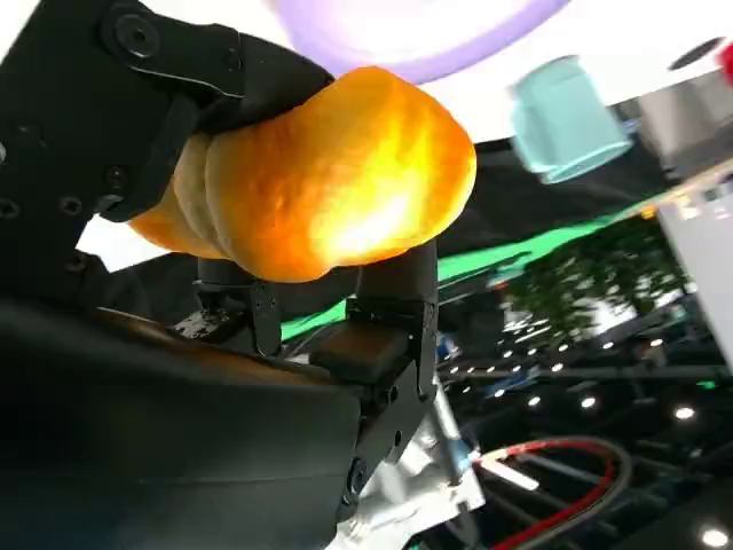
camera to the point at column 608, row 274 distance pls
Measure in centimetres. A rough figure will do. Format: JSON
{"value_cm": 392}
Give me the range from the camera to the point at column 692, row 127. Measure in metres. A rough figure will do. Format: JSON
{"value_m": 1.68}
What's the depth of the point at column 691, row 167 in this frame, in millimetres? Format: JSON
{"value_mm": 1650}
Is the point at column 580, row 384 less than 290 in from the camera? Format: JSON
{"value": true}
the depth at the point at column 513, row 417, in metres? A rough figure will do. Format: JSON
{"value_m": 4.44}
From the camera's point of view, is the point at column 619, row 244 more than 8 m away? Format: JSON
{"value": false}
